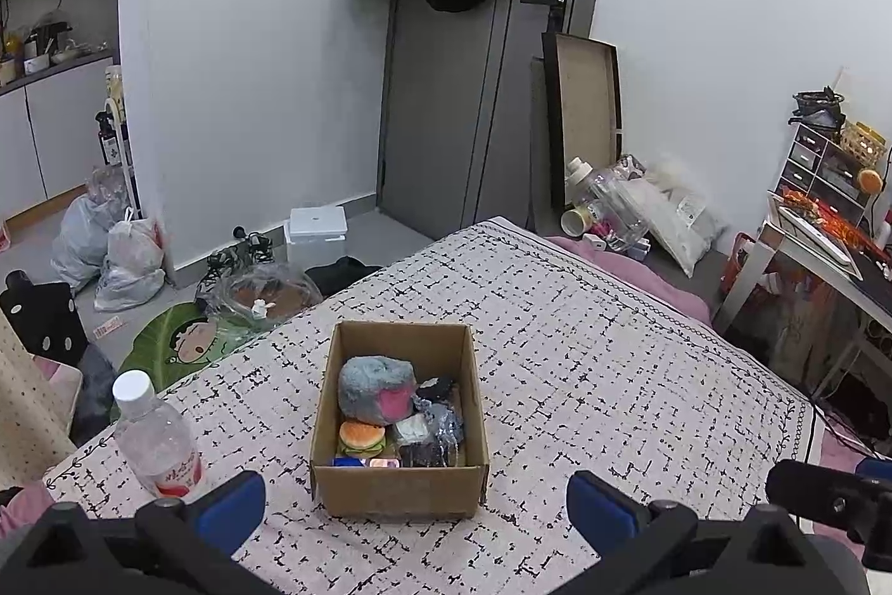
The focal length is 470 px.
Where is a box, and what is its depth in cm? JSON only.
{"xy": [441, 349], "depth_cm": 55.5}
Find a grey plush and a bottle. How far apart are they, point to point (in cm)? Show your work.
Grey plush: pixel (364, 378), depth: about 48.2 cm
Bottle: pixel (153, 436), depth: about 31.0 cm
Difference in the image plane: about 14.8 cm
Depth difference = 48.2 - 31.0 = 17.2 cm
Straight-line distance = sqrt(difference in the image plane^2 + depth difference^2) = sqrt(14.8^2 + 17.2^2) = 22.7 cm
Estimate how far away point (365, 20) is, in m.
1.341
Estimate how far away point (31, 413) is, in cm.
52.9
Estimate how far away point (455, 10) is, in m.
1.173
